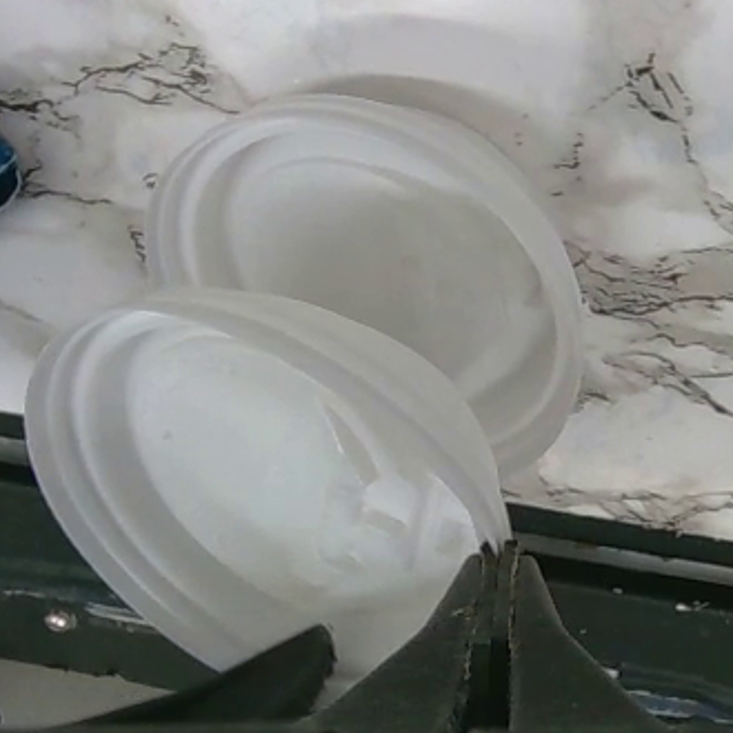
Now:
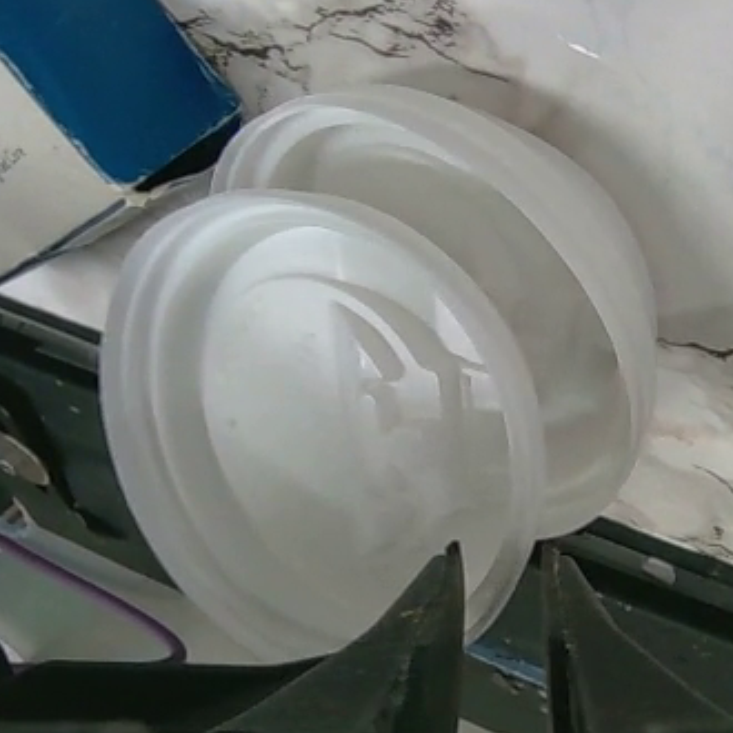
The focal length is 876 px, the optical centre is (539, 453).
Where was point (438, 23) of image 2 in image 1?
[193, 74]
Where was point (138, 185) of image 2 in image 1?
out of view
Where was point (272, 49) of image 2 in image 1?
[41, 104]
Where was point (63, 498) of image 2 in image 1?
out of view
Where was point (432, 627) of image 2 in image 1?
on the gripper
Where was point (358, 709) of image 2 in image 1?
on the gripper
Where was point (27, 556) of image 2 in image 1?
out of view
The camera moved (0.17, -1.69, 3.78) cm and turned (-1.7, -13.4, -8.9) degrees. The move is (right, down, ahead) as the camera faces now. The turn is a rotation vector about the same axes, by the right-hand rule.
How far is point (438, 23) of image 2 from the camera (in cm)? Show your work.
Same point in image 1: (193, 74)
Lens distortion: small
With the camera's turn undone = (193, 74) rotated by (1.7, 13.4, 8.9) degrees = (470, 32)
Shift in x = 470 - 438 = 32 px
Pixels from centre = 470 - 539 = -69 px
Depth = (focal length * move right - pixels from centre * move ahead) / shift = (876 * 0.17 - (-69) * 3.78) / 32 = (148.92 - (-260.82)) / 32 = 409.74 / 32 = 12.8 cm
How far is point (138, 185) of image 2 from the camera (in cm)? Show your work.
Same point in image 1: out of view, so can't triangulate
Estimated depth ~ 15.1 cm
